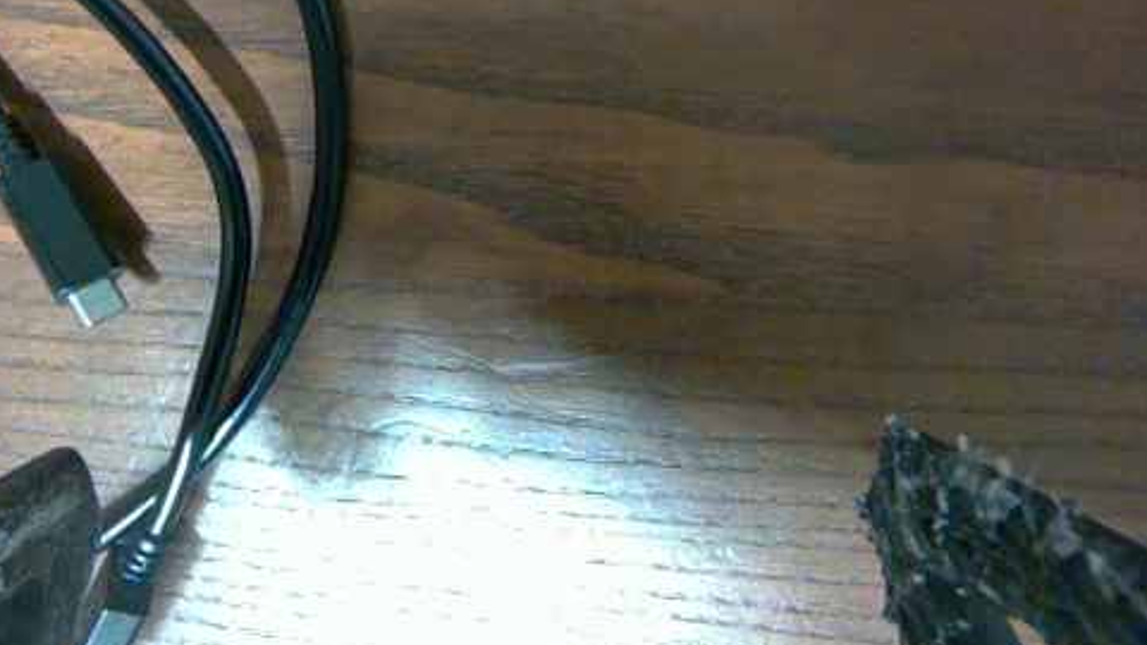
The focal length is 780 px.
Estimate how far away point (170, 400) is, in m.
0.13
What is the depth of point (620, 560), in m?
0.12
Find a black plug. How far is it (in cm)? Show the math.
Position in the image: (75, 259)
Endpoints: (2, 127), (108, 317)
Size in pixels = sqrt((108 - 2)**2 + (317 - 127)**2) = 218 px
Actual size ~ 3.5 cm
Distance from the camera = focal length * actual size / size in pixels = 780 * 3.5 / 218 = 12.5 cm
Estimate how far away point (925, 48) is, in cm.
10.3
